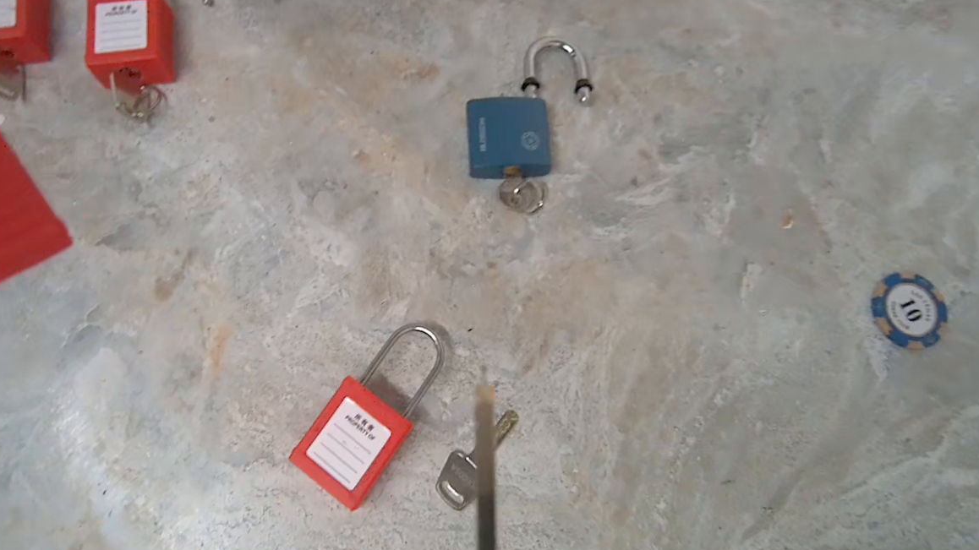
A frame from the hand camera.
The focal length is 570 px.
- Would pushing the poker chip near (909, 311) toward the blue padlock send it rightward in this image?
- No.
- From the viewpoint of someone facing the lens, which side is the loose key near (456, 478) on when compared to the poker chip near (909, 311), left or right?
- Right.
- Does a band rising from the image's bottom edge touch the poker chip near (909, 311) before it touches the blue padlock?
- Yes.
